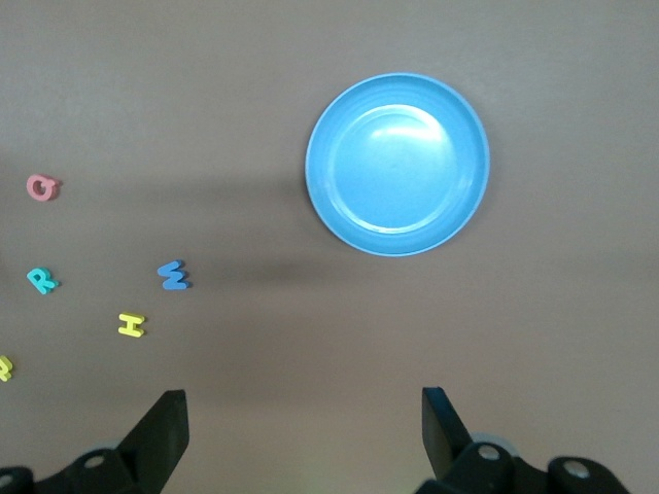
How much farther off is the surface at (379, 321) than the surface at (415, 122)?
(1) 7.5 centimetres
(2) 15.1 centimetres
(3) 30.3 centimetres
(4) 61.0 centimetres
1
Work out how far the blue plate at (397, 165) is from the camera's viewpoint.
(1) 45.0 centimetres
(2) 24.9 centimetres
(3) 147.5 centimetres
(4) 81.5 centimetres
1
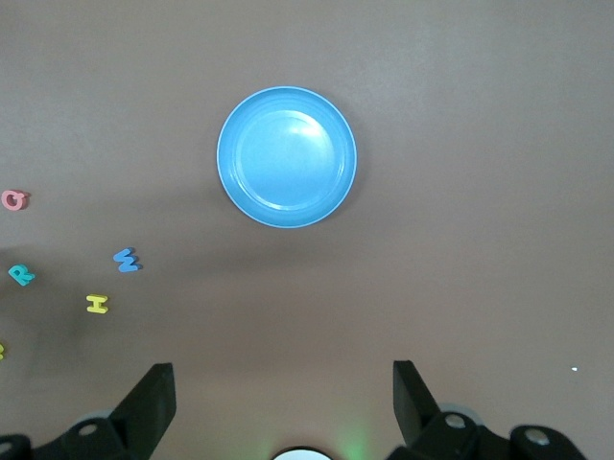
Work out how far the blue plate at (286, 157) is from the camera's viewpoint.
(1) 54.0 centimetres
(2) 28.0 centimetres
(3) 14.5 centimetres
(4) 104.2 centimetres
1
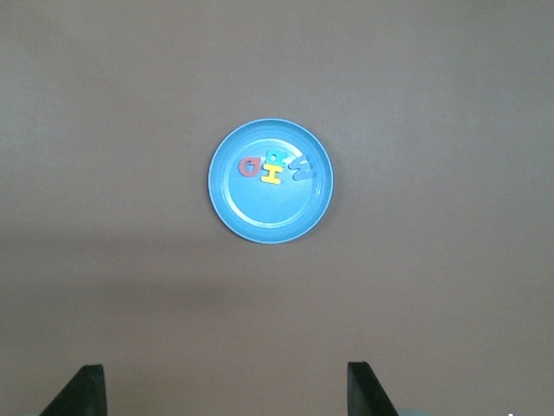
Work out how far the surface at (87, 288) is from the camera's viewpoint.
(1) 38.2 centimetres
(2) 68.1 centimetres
2
